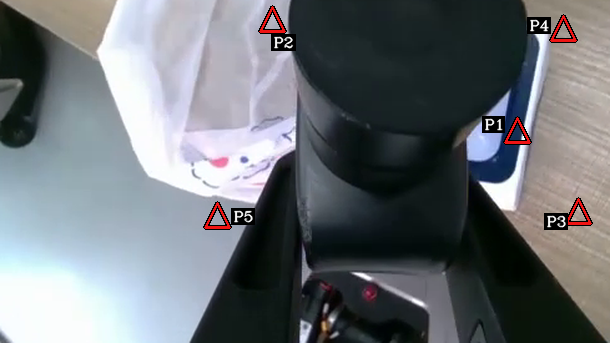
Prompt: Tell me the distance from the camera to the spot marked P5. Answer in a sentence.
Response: The spot marked P5 sits about 48.4 in away.

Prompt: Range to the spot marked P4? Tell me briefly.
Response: Somewhere near 10.4 in.

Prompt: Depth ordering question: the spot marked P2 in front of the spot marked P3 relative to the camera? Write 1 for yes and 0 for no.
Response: 0

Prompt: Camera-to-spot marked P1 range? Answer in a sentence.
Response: It's about 10.1 in away.

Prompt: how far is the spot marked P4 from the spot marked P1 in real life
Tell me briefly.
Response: 3.1 in

